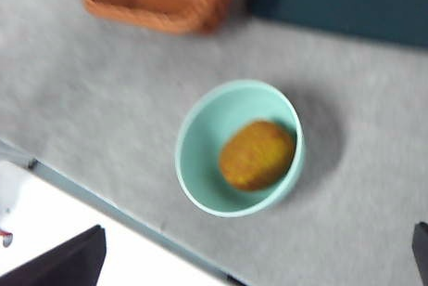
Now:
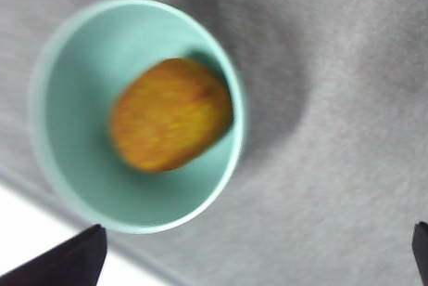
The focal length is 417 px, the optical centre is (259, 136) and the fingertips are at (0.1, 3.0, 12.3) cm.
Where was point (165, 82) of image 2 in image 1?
[256, 128]
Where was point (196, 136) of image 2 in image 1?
[272, 160]
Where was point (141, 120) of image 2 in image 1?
[239, 150]
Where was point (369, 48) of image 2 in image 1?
[381, 113]
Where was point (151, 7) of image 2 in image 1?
[254, 86]
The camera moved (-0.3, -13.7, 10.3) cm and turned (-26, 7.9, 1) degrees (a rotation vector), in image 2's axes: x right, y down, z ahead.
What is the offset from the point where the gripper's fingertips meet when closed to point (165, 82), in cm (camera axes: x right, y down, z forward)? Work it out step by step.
Same point in image 1: (256, 128)
Lens distortion: small
With the camera's turn undone = (256, 128) rotated by (26, -7.9, -1) degrees = (191, -78)
Shift in y = -78 − 82 = -160 px
Pixels from centre = -78 − 136 = -214 px
Depth = (focal length × move down − pixels from centre × move ahead) ÷ shift = (417 × (-13.7) − (-214) × 10.3) ÷ (-160) = (-5712.9 − (-2204.2)) ÷ (-160) = -3508.7 ÷ (-160) = 21.9 cm
Right of the camera = (x − centre x) × depth ÷ focal length = (165 − 259) × 21.9 ÷ 417 = -4.9 cm
Down from the camera = (y − centre y) × depth ÷ focal length = (82 − 136) × 21.9 ÷ 417 = -2.8 cm
Offset = (right, down, depth) − fingertips = (-4.9, -2.8, 21.9) − (0.1, 3.0, 12.3) = (-5.0, -5.8, 9.6) cm
If I closed now, would that point be between the fingertips? no
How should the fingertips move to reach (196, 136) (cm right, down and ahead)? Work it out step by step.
Same point in image 1: (272, 160)
Lens distortion: small
With the camera's turn undone = (272, 160) rotated by (26, -7.9, -1) degrees = (211, -39)
Shift in y = -39 − 136 = -175 px
Pixels from centre = -39 − 136 = -175 px
Depth = (focal length × move down − pixels from centre × move ahead) ÷ shift = (417 × (-13.7) − (-175) × 10.3) ÷ (-175) = (-5712.9 − (-1802.5)) ÷ (-175) = -3910.4 ÷ (-175) = 22.3 cm
Right of the camera = (x − centre x) × depth ÷ focal length = (196 − 259) × 22.3 ÷ 417 = -3.4 cm
Down from the camera = (y − centre y) × depth ÷ focal length = (136 − 136) × 22.3 ÷ 417 = 0.0 cm
Offset = (right, down, depth) − fingertips = (-3.4, 0.0, 22.3) − (0.1, 3.0, 12.3) = (-3.5, -3.0, 10.0) cm
If I closed now, would that point be between the fingertips? no
